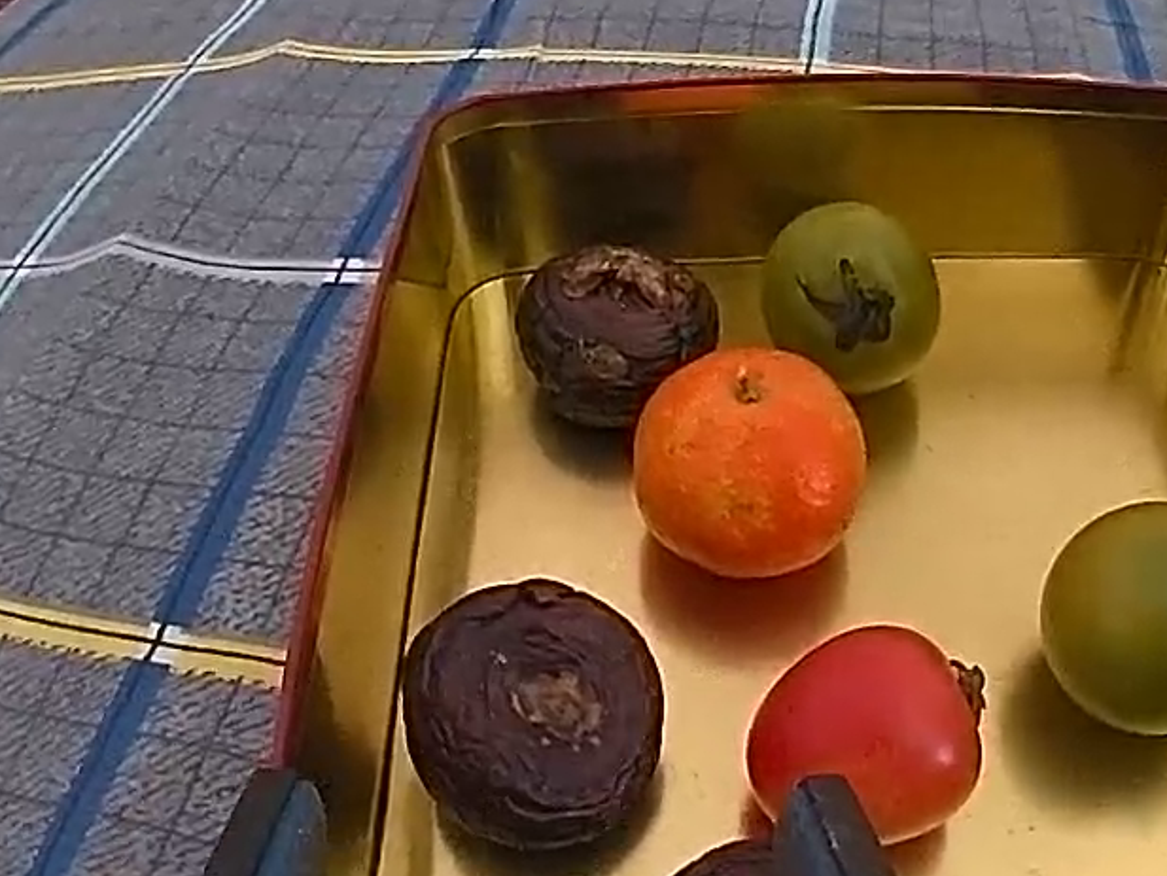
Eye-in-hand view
**To crop the tangerine @ 742,439 out of the photo while keeping the brown fruit @ 532,697, which edge should you trim from: bottom or top?**
top

**Seen from the camera, which direction should I sweep my arm to get from the brown fruit @ 532,697 over to the tangerine @ 742,439: left or right?**
right

**A tight bounding box around the tangerine @ 742,439 must grow to also include the brown fruit @ 532,697. Which side edge has to be pushed outward, the right or left one?**
left

**In pixel coordinates where y counts downward from the top row, which of the brown fruit @ 532,697 or the tangerine @ 742,439 has the smaller y value?**
the tangerine

